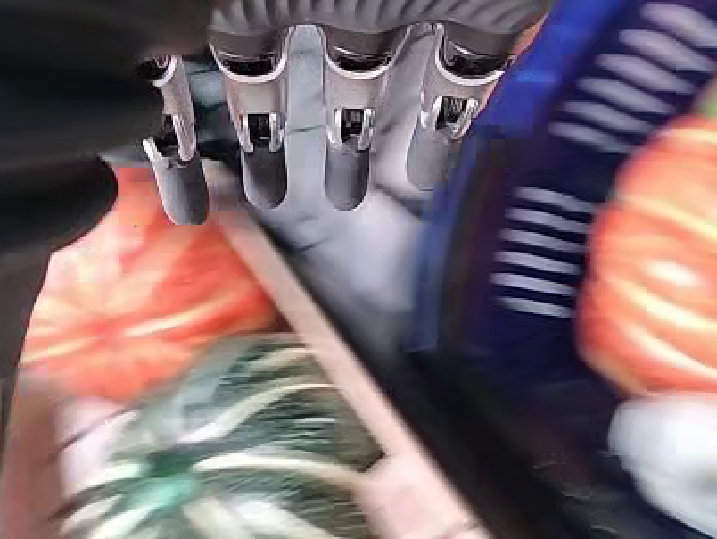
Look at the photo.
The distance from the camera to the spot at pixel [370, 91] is 14 centimetres.
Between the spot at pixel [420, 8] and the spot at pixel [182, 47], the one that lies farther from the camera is the spot at pixel [420, 8].
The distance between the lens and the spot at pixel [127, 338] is 40 centimetres.
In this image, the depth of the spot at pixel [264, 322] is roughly 41 centimetres.
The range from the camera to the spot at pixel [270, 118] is 16 centimetres.
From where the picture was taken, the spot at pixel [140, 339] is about 40 centimetres away.
